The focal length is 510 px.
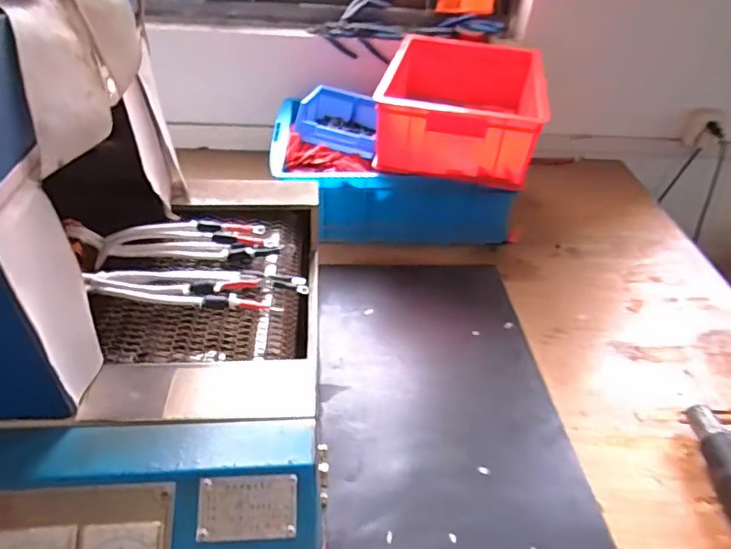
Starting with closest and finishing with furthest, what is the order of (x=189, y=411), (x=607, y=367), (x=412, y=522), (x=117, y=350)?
1. (x=189, y=411)
2. (x=117, y=350)
3. (x=412, y=522)
4. (x=607, y=367)

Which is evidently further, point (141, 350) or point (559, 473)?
point (559, 473)

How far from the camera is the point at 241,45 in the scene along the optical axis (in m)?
1.226

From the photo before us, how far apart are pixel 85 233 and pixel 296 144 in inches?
21.87

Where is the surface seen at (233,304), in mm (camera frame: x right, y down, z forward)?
(-153, 34, 589)

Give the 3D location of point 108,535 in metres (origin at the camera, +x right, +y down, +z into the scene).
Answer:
(-0.211, 0.214, 0.418)

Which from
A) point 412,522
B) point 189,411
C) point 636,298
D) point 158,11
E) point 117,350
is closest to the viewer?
point 189,411

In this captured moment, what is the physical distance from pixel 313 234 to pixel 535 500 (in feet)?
1.641

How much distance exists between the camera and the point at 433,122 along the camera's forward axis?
3.018 ft

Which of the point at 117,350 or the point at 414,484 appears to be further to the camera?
the point at 414,484

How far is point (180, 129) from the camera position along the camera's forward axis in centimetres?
132.7

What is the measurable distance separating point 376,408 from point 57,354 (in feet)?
1.512

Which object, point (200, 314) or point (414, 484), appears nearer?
point (200, 314)

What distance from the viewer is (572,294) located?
3.373 ft

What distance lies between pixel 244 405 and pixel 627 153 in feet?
4.899

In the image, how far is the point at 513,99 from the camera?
3.988 feet

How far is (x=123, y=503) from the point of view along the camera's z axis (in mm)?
433

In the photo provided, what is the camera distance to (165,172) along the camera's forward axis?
746 mm

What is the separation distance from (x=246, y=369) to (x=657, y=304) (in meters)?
0.833

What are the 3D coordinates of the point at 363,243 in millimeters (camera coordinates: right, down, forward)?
(-4, -66, 1076)

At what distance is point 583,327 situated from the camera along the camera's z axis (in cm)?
95.0

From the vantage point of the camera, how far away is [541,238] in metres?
1.133

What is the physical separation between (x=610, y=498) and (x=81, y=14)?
0.856 meters
